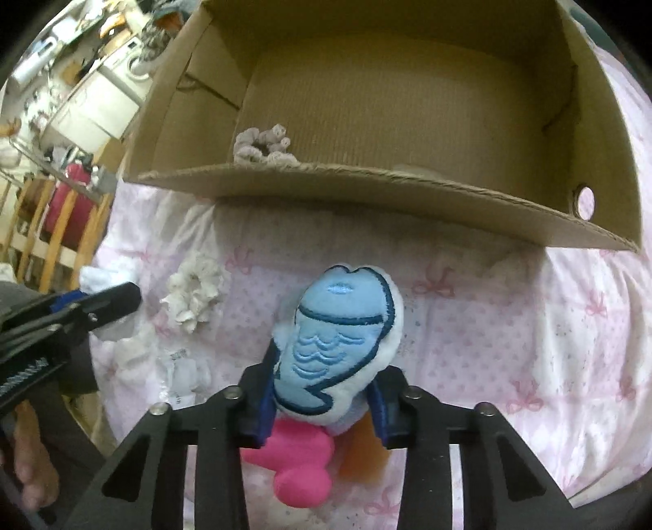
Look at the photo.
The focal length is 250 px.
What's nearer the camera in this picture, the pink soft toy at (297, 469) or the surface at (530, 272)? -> the pink soft toy at (297, 469)
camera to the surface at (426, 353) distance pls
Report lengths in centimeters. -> around 12.5 cm
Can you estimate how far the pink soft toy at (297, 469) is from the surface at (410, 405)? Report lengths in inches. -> around 2.4 in
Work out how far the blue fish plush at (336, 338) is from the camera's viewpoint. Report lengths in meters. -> around 0.085 m
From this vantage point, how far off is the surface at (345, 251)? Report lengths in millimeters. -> around 155 mm
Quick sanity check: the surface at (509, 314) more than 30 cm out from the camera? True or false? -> false
